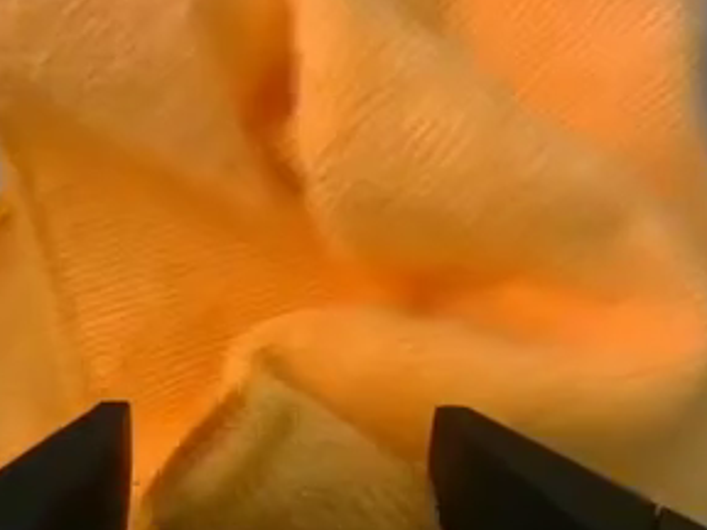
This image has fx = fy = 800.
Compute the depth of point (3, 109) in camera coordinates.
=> Roughly 4.8 inches.
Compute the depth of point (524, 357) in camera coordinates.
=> Roughly 5.1 inches.
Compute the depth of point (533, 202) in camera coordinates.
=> Roughly 5.4 inches.
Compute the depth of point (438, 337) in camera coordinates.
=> Roughly 5.1 inches.
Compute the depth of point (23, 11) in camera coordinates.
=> Roughly 4.7 inches.
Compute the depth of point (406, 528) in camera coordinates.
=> Roughly 4.8 inches.
